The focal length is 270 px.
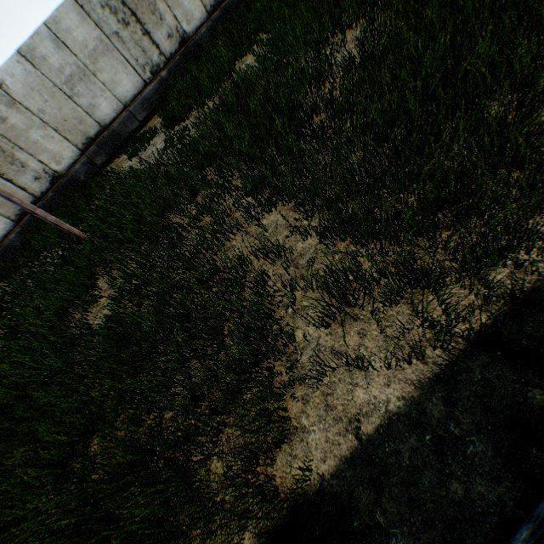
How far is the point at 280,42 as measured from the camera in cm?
804

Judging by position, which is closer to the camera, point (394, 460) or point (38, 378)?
point (394, 460)

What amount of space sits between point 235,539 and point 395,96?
19.2ft

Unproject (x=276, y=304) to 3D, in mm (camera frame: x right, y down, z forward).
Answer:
(68, 473, 3936)

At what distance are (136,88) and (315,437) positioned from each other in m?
13.1

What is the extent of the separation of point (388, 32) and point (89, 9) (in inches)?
389

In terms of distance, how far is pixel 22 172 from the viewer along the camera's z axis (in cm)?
986

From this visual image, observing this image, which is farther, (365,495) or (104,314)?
(104,314)

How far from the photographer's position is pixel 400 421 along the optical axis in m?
2.61

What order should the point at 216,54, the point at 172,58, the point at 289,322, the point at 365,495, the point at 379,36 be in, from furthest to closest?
the point at 172,58
the point at 216,54
the point at 379,36
the point at 289,322
the point at 365,495

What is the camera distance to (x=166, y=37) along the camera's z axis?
1035cm

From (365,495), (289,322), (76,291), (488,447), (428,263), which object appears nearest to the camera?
(488,447)

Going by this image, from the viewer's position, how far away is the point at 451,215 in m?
3.02

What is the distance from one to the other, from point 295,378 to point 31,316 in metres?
7.77

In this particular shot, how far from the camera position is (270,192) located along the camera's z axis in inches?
195

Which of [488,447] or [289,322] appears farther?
[289,322]

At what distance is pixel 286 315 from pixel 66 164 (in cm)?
1153

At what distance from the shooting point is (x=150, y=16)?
32.2ft

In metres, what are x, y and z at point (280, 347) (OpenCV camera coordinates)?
(0.11, 0.99, 3.59)

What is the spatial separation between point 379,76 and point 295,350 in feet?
16.4

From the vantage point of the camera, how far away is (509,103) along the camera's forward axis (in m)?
3.05

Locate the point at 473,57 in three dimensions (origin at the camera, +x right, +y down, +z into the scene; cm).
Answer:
(273, -290, 368)

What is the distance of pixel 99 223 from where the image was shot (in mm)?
7496
